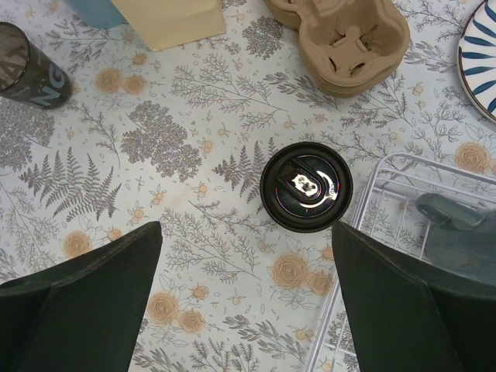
1. To line up with the lid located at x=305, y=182, should the gripper slide right or left? Answer in JSON.
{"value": "right"}
2. In the picture, would the lid be moved right or left to get to the brown paper bag located at x=166, y=23? Answer in JSON.
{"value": "left"}
3. In the photo, is the blue-patterned plate located at x=477, y=42 further right or further left than the lid? Answer in JSON.
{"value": "right"}
